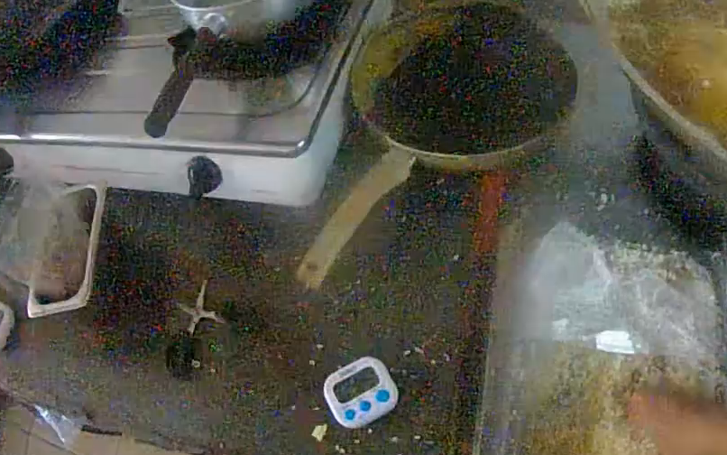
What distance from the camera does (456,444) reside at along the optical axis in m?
0.52

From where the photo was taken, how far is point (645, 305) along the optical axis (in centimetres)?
52.0

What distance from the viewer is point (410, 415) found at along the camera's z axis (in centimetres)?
53.0

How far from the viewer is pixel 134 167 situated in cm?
63.6

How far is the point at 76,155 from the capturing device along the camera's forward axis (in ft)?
2.15

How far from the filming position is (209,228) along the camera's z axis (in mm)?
629

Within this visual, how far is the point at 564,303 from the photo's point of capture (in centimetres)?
53.9
